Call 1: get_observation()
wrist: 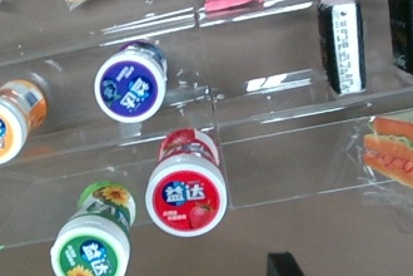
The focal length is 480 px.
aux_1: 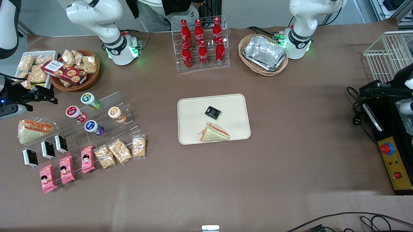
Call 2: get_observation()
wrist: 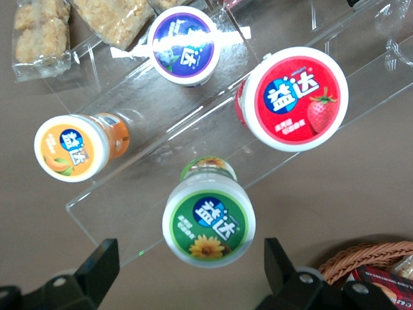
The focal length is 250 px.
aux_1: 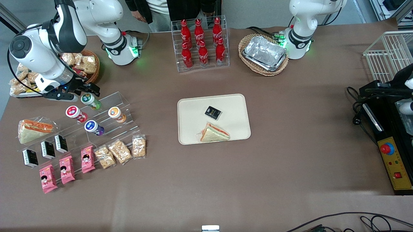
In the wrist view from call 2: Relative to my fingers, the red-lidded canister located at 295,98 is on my right.
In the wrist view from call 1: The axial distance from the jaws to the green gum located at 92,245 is 7 in.
